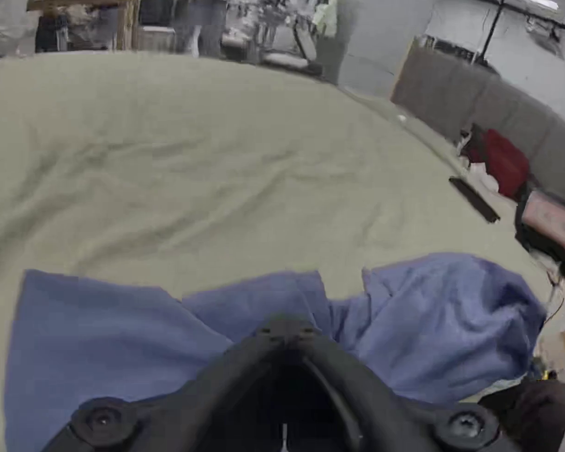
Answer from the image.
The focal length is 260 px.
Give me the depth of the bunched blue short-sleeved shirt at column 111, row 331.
about 5.1in
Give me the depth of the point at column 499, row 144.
about 25.9in
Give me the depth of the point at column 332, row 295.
about 9.0in
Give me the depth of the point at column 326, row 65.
about 122.2in
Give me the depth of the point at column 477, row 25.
about 155.5in
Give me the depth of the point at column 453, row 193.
about 20.4in
